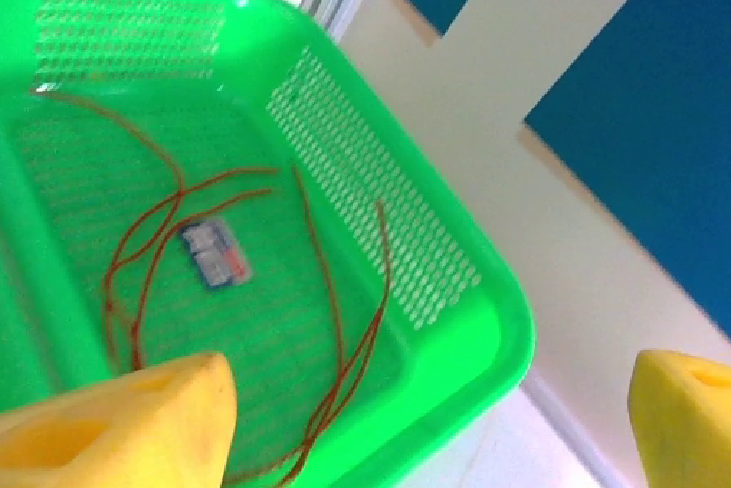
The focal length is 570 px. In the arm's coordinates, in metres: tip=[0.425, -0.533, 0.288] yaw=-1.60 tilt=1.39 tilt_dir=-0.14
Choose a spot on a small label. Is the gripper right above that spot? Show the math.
Small label: at (216, 255)
Where the gripper would land: below the image
Offset right in the image ≈ -0.022 m
Offset up in the image ≈ 0.217 m
Image right, in the arm's axes = (cos(yaw), sin(yaw)) = (cos(-1.60), sin(-1.60)) = (-0.029, -1.000)
Image up, in the arm's axes = (-sin(yaw), cos(yaw)) = (1.000, -0.029)
Move = offset right × image right + offset up × image up = -0.022 × (-0.029, -1.000) + 0.217 × (1.000, -0.029) = (0.218, 0.016) m
New position = tip + move = (0.425, -0.533) + (0.218, 0.016) = (0.643, -0.517) m
Distance to move = √(0.218² + 0.016²) = 0.219 m
Lined up (within 0.02 m)? 0.219 ≥ 0.02, so no
